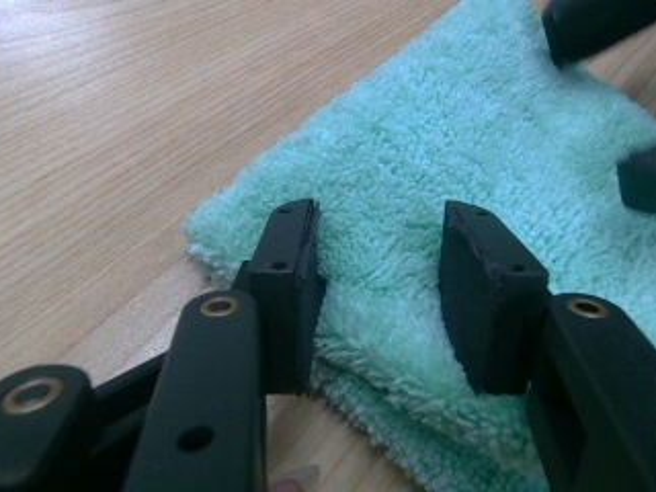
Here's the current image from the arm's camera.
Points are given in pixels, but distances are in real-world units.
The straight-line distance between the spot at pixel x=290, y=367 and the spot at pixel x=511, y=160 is 3 inches.
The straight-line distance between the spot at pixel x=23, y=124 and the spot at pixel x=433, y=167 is 5 inches.
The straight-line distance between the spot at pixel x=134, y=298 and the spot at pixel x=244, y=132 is 2 inches.
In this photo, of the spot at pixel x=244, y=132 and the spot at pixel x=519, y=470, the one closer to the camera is the spot at pixel x=519, y=470.
